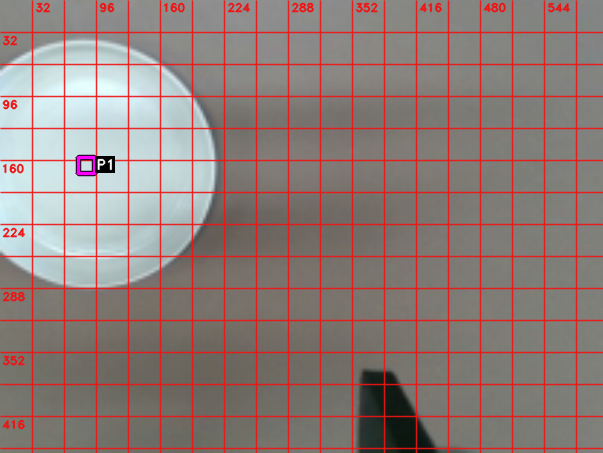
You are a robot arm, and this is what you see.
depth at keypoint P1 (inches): 21.1
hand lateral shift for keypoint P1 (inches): left by 3.5
